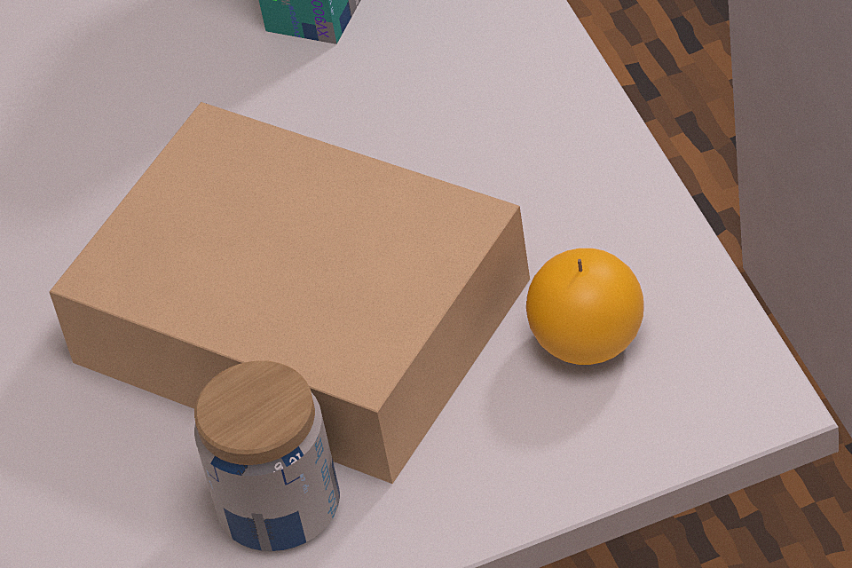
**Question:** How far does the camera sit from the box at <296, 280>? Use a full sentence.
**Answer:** The box at <296, 280> has a depth from the camera of 1.89 metres.

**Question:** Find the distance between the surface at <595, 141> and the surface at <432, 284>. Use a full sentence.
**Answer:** The actual distance between the surface at <595, 141> and the surface at <432, 284> is close to 0.24 metres.

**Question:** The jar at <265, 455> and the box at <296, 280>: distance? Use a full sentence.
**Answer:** The distance from the jar at <265, 455> to the box at <296, 280> is 0.17 metres.

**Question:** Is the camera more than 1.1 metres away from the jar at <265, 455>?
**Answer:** yes

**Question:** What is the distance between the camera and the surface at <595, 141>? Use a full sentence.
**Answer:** The distance between the lens and the surface at <595, 141> is 2.05 metres.

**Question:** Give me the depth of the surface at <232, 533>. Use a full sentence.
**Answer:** The camera's distance to the surface at <232, 533> comes out to 1.84 metres.

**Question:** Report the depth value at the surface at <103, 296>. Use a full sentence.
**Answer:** The distance from the camera to the surface at <103, 296> is 1.90 metres.

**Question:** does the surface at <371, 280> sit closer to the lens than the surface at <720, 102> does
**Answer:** yes

